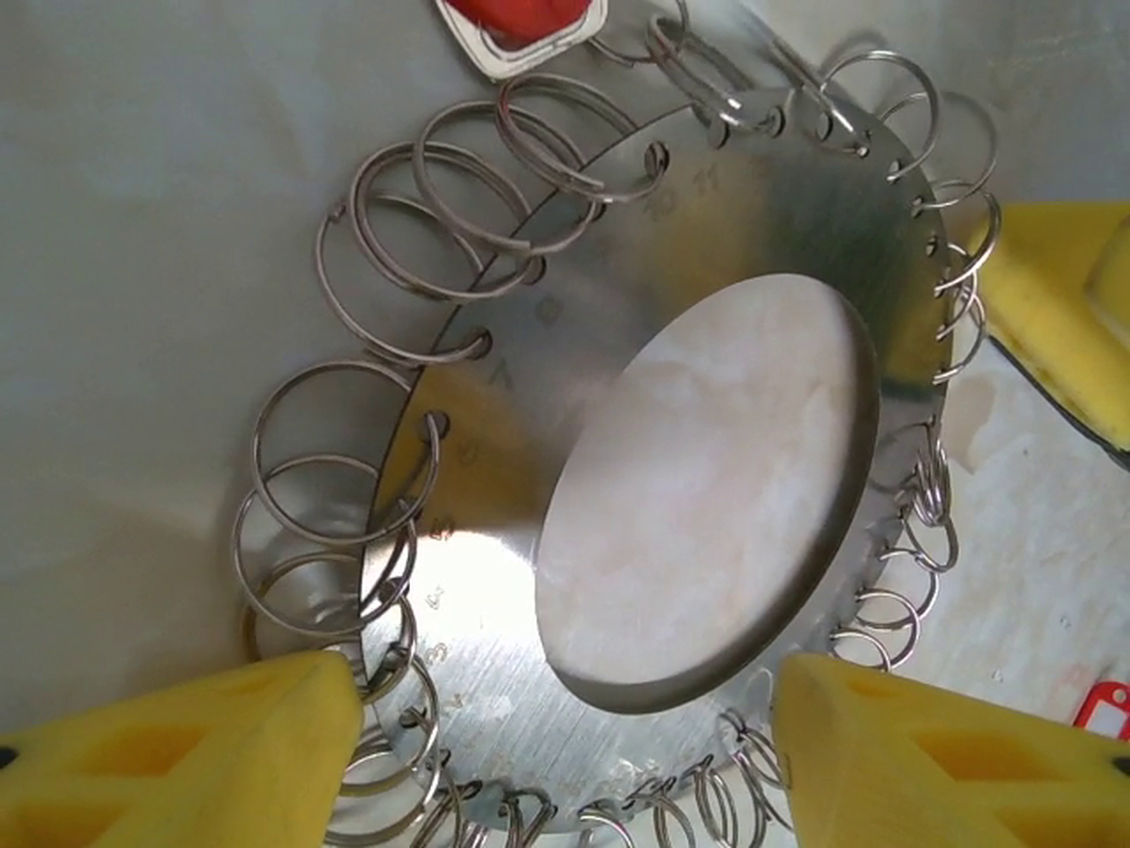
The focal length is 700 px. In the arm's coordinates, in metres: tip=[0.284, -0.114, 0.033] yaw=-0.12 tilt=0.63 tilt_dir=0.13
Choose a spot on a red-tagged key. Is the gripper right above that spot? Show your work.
Red-tagged key: pixel (523, 27)
Where the gripper would land: (499, 628)
Gap right in the picture ≈ 0.007 m
Gap up in the picture ≈ 0.083 m
Picture right, in the arm's axes = (cos(yaw), sin(yaw)) = (cos(-0.12), sin(-0.12)) = (0.993, -0.120)
Picture up, in the arm's axes = (-sin(yaw), cos(yaw)) = (0.120, 0.993)
Move = gap right × picture right + gap up × picture up = 0.007 × (0.993, -0.120) + 0.083 × (0.120, 0.993) = (0.017, 0.082) m
Target = tip + move = (0.284, -0.114) + (0.017, 0.082) = (0.301, -0.032) m
Length of the move = √(0.017² + 0.082²) = 0.084 m
Lined up (within 0.02 m)? 0.084 ≥ 0.02, so no
